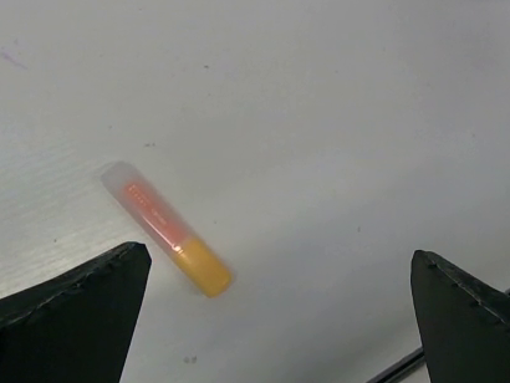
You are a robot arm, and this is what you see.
<question>How long does the yellow cap at [200, 264] measure from end to end (mm)?</question>
<answer>approximately 43 mm</answer>
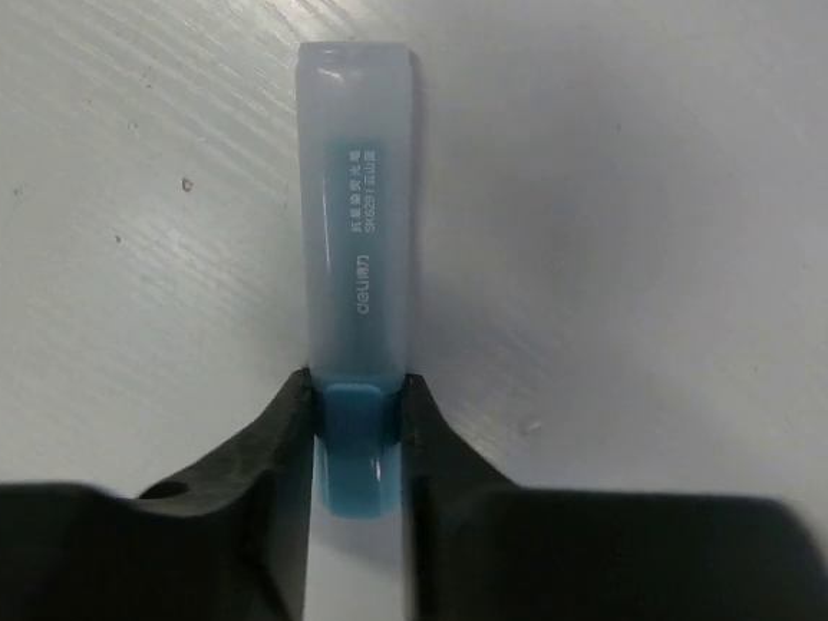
<question>How long does the blue marker at [355, 88] measure from end to end (mm)?</question>
<answer>approximately 109 mm</answer>
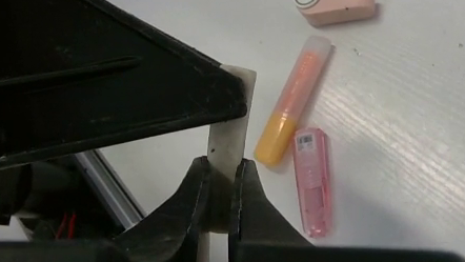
<question>How long does the orange marker at [282, 124] measure from end to end (mm)?</question>
<answer>approximately 119 mm</answer>
